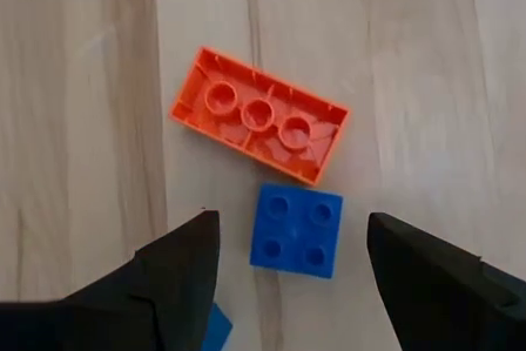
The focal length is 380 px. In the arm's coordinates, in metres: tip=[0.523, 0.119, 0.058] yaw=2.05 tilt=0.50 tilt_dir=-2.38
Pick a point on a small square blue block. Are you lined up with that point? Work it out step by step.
Small square blue block: at (296, 229)
Going straight down, the gripper lands at: (307, 219)
Offset right in the image ≈ -0.004 m
Offset up in the image ≈ -0.004 m
Image right, in the arm's axes = (cos(yaw), sin(yaw)) = (cos(2.05), sin(2.05)) = (-0.461, 0.887)
Image up, in the arm's axes = (-sin(yaw), cos(yaw)) = (-0.887, -0.461)
Move = offset right × image right + offset up × image up = -0.004 × (-0.461, 0.887) + (-0.004) × (-0.887, -0.461) = (0.005, -0.002) m
Goal = tip + move = (0.523, 0.119) + (0.005, -0.002) = (0.528, 0.117) m
Length of the move = √(0.005² + (-0.002)²) = 0.005 m
Lined up (within 0.02 m)? 0.005 < 0.02, so yes
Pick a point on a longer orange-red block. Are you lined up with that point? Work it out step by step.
Longer orange-red block: at (258, 114)
Going straight down, the gripper lands at: (307, 219)
Offset right in the image ≈ -0.019 m
Offset up in the image ≈ 0.041 m
Image right, in the arm's axes = (cos(yaw), sin(yaw)) = (cos(2.05), sin(2.05)) = (-0.461, 0.887)
Image up, in the arm's axes = (-sin(yaw), cos(yaw)) = (-0.887, -0.461)
Move = offset right × image right + offset up × image up = -0.019 × (-0.461, 0.887) + 0.041 × (-0.887, -0.461) = (-0.028, -0.036) m
Goal = tip + move = (0.523, 0.119) + (-0.028, -0.036) = (0.495, 0.083) m
Length of the move = √((-0.028)² + (-0.036)²) = 0.046 m
Lined up (within 0.02 m)? 0.046 ≥ 0.02, so no
